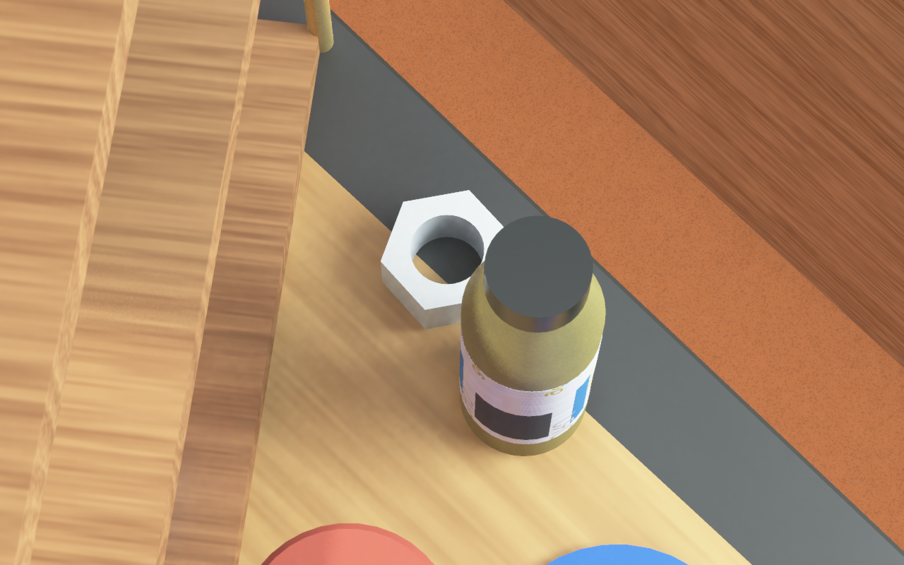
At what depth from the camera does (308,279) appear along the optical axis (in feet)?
2.322

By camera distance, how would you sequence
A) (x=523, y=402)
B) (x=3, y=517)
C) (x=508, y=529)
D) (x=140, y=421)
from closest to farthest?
(x=3, y=517), (x=140, y=421), (x=523, y=402), (x=508, y=529)

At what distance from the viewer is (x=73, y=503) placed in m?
0.518

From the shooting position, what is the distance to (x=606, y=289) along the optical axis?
0.707m

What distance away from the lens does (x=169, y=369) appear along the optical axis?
0.530m

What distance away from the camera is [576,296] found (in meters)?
0.576

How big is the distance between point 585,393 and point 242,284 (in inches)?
4.82

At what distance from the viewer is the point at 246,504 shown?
0.677 m

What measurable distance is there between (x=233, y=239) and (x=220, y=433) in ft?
0.220

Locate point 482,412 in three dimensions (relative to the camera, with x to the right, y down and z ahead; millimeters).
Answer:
(9, 41, 659)

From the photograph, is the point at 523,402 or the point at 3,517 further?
the point at 523,402

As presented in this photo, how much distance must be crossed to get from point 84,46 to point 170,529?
0.971ft

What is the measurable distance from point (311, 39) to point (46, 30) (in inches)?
12.96

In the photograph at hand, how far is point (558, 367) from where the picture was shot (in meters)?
0.605

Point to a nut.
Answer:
(422, 229)

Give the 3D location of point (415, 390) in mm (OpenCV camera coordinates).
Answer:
(-12, 36, 695)

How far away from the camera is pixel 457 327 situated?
702 mm

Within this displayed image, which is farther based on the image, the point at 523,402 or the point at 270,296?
the point at 270,296
